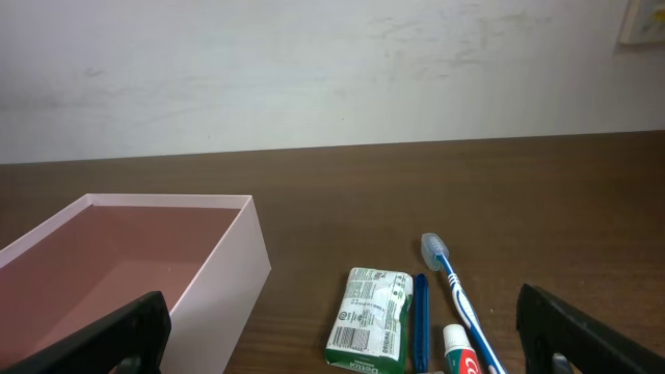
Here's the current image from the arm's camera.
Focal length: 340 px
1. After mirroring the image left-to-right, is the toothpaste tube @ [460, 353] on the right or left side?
left
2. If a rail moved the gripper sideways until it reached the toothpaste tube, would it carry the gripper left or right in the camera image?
right
